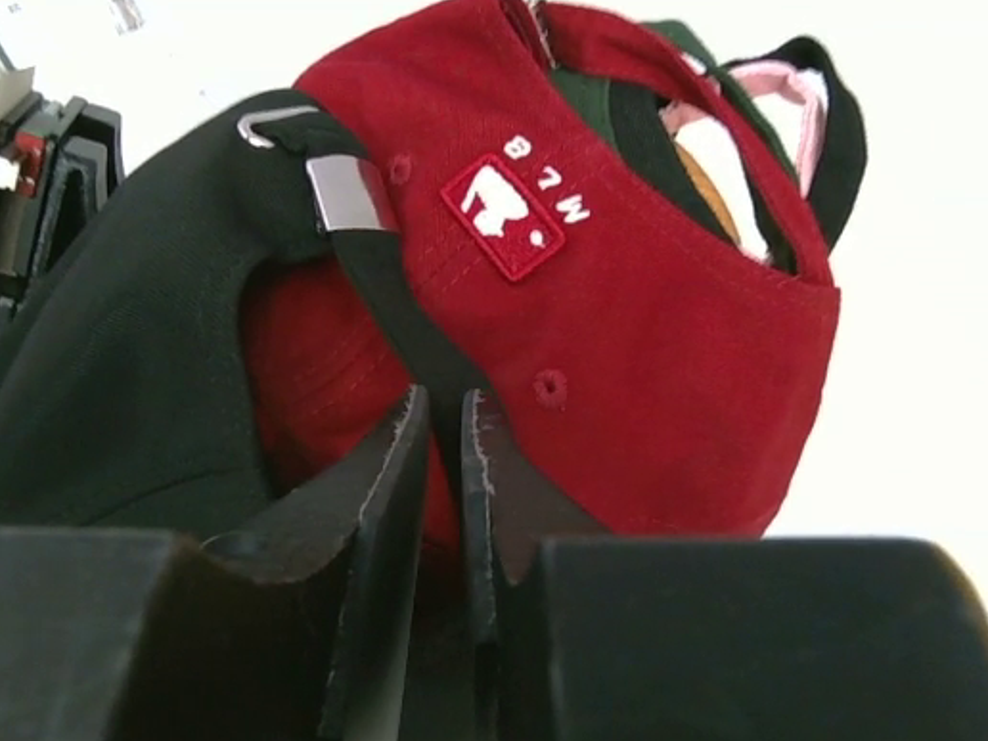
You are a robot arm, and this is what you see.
the red hat at column 651, row 359 measured length (inches):
6.3
front-most of the pink strap at column 763, row 77, the red hat at column 651, row 359:
red hat
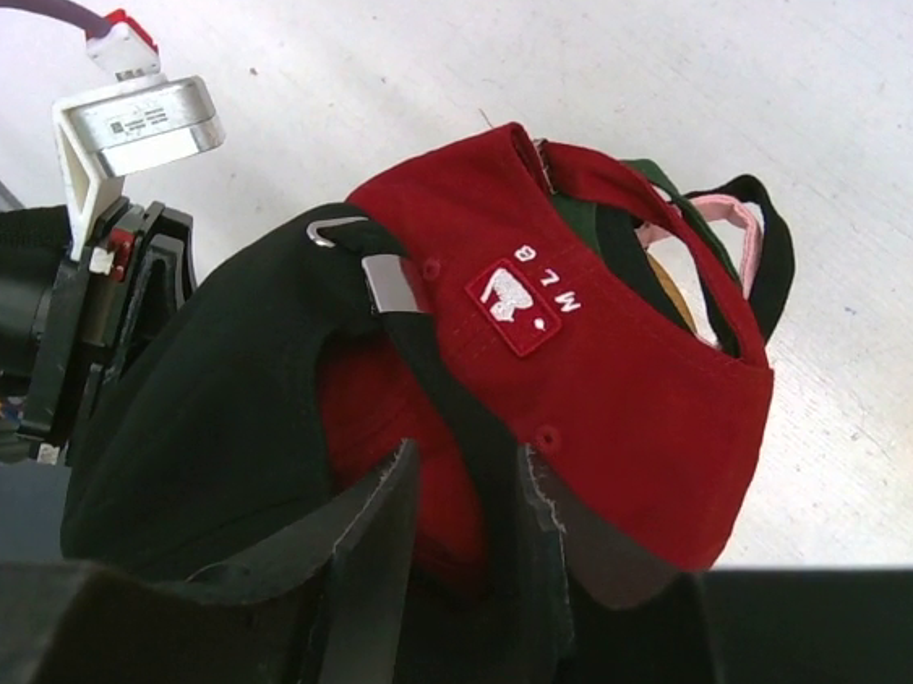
front-most of the pink strap at column 715, row 206, the red hat at column 647, row 418:
red hat
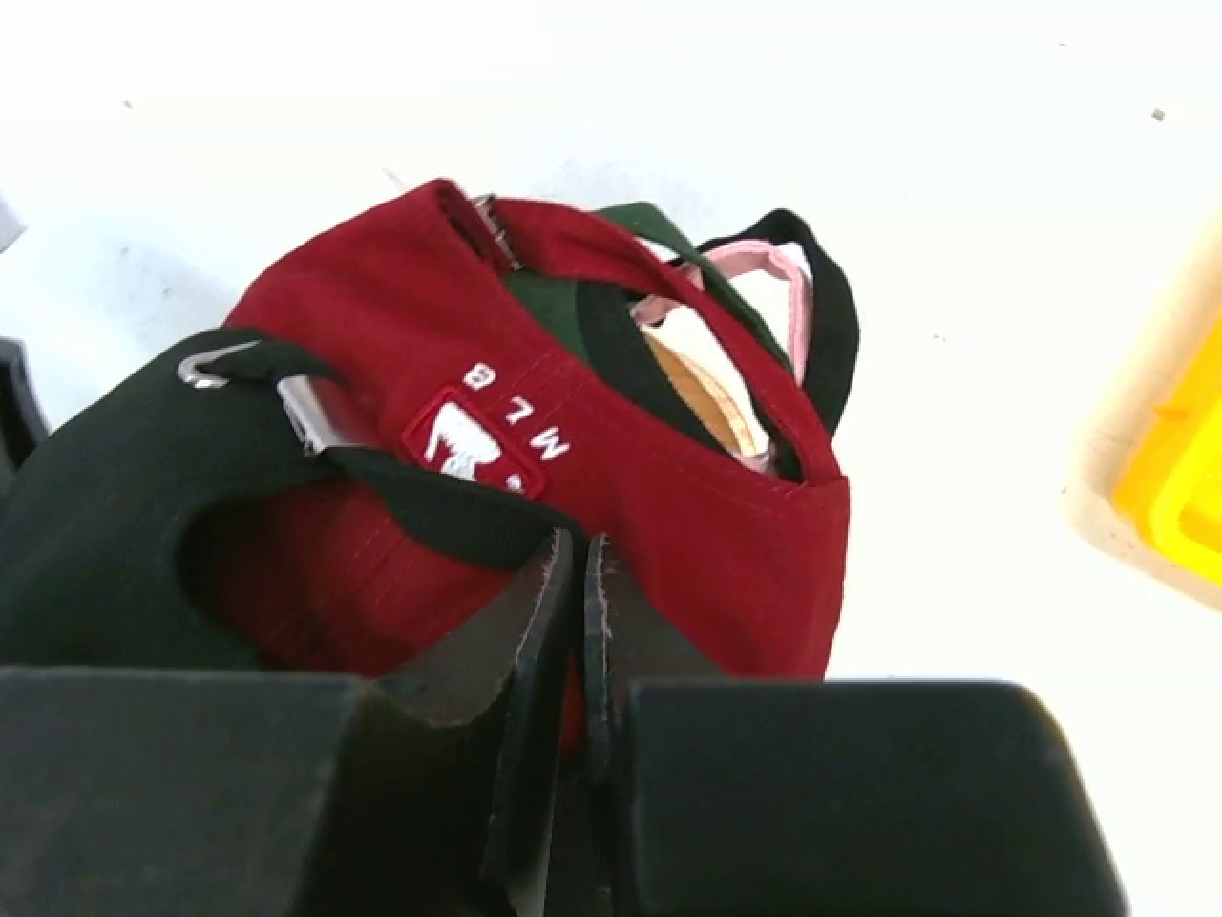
front-most of the red hat at column 472, row 392, the pink strap at column 745, row 256:
red hat
